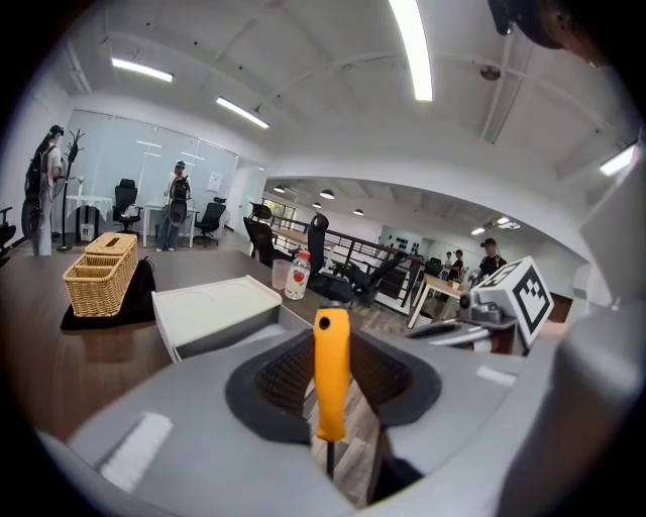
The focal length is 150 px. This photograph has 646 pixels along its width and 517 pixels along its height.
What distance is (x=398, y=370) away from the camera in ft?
0.20

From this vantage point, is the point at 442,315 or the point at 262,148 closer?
the point at 442,315

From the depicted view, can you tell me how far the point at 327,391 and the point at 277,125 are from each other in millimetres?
4957

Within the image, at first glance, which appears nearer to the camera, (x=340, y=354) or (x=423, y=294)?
(x=340, y=354)

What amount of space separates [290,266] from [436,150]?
2.92 meters

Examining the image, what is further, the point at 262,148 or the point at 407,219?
the point at 407,219

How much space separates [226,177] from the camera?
3.22m

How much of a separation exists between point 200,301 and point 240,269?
0.39 meters

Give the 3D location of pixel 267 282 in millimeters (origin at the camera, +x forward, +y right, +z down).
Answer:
(580, -231, 99)

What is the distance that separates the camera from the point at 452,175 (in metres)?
1.76

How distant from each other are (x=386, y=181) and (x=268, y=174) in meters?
3.48

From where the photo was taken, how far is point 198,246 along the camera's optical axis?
2.53 meters

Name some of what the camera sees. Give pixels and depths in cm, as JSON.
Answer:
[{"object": "screwdriver", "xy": [331, 373], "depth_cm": 10.0}]

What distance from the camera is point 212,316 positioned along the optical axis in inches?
8.67

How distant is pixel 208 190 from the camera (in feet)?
9.66

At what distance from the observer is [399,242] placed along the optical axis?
4.64 m

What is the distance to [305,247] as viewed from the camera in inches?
84.23

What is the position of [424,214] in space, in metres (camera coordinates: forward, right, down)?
(4.089, 3.001, -1.313)
